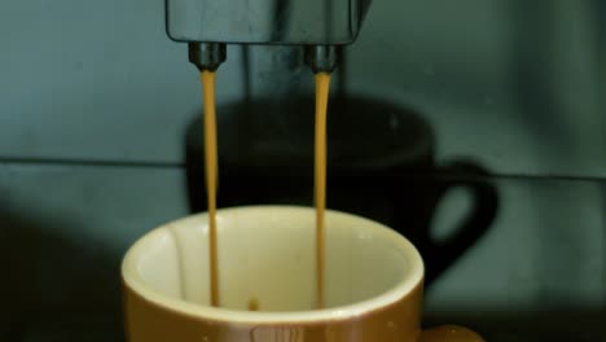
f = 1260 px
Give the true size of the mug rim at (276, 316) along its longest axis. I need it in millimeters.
72
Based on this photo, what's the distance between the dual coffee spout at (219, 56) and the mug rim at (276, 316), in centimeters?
6.8
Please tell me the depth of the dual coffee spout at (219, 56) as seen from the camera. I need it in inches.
12.3
